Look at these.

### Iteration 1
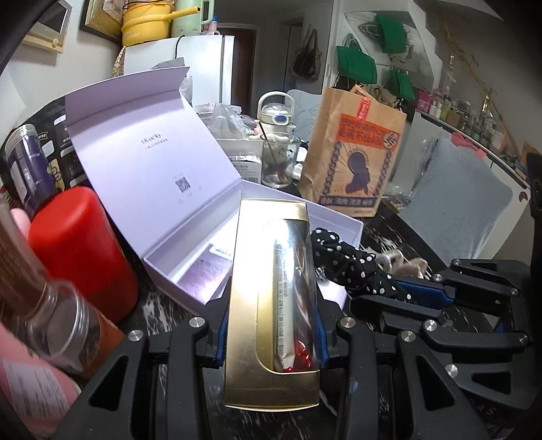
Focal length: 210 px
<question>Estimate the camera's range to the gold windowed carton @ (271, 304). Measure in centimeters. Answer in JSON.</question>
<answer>{"value_cm": 7.8}</answer>
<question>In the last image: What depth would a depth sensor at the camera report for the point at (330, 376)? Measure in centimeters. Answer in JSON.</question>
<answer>{"value_cm": 18.1}</answer>

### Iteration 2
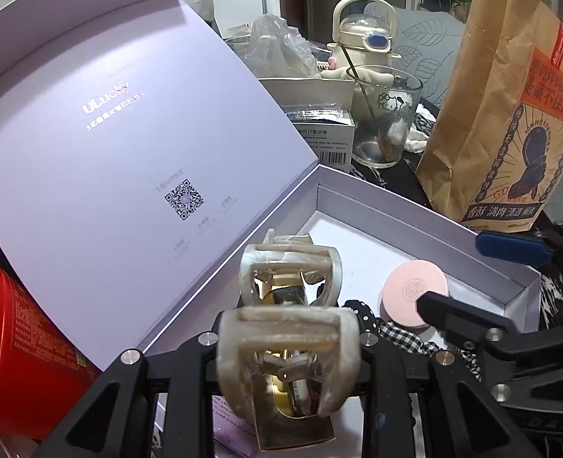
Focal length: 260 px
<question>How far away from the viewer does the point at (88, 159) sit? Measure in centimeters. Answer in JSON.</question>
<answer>{"value_cm": 11.5}</answer>
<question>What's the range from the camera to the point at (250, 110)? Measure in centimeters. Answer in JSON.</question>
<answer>{"value_cm": 17.9}</answer>
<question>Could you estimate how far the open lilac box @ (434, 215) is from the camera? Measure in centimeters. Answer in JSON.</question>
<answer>{"value_cm": 17.3}</answer>
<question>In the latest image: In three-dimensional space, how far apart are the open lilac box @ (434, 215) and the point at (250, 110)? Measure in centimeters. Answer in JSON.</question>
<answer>{"value_cm": 16.0}</answer>

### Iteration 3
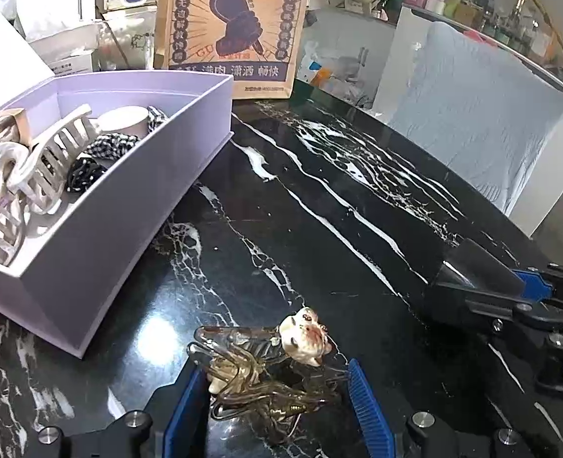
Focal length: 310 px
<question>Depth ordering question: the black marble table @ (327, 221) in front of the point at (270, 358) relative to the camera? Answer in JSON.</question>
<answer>{"value": false}</answer>
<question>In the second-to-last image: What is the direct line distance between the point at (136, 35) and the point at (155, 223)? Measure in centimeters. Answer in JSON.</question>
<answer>{"value_cm": 14.6}</answer>
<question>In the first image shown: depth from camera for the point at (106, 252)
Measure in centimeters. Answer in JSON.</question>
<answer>{"value_cm": 16.3}</answer>
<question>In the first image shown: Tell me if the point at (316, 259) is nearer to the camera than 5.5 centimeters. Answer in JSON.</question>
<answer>{"value": false}</answer>
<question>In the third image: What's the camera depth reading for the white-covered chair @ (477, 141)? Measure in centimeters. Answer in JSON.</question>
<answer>{"value_cm": 65.7}</answer>
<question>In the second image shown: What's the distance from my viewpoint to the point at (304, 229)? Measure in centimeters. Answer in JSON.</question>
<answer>{"value_cm": 23.6}</answer>
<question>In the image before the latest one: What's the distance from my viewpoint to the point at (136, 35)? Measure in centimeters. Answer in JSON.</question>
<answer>{"value_cm": 13.1}</answer>
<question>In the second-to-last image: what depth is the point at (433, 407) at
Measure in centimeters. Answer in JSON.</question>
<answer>{"value_cm": 5.3}</answer>
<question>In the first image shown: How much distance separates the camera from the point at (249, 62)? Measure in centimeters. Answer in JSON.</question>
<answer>{"value_cm": 282.5}</answer>
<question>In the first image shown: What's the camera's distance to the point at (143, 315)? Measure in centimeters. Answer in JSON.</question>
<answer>{"value_cm": 21.0}</answer>
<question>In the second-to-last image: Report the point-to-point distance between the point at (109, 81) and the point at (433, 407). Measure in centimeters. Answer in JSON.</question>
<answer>{"value_cm": 22.8}</answer>
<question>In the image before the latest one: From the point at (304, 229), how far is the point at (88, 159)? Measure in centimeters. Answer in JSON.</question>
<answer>{"value_cm": 18.3}</answer>
